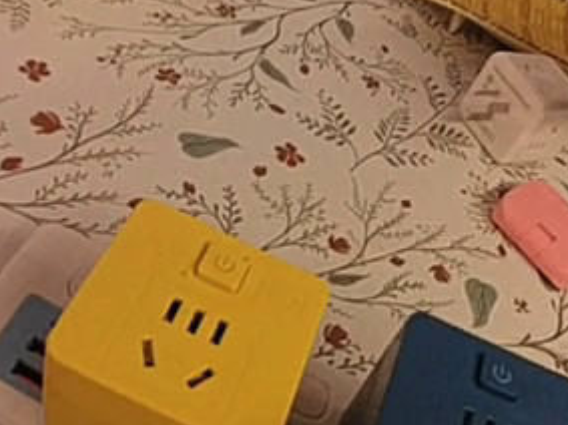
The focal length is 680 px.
[request] Depth of the point at <99, 405> from the viewer? Round it.
[reply] approximately 15 centimetres
[request] Quick check: how far is the point at <99, 405> from the point at <75, 23>? Round it.
[reply] approximately 28 centimetres
[request] Range to the point at <564, 117>? Round it.
[reply] approximately 40 centimetres
[request] Could you check if the point at <294, 219> is closer to the camera than 14 centimetres?
[reply] no
[request] Please give distance of the point at <564, 117> from the point at <326, 111>. Round it.
[reply] approximately 15 centimetres
[request] what is distance of the point at <326, 111> to the camera
Round it.
[reply] approximately 40 centimetres
[request] camera to the point at <472, 233> distance pls
Round it.
[reply] approximately 37 centimetres
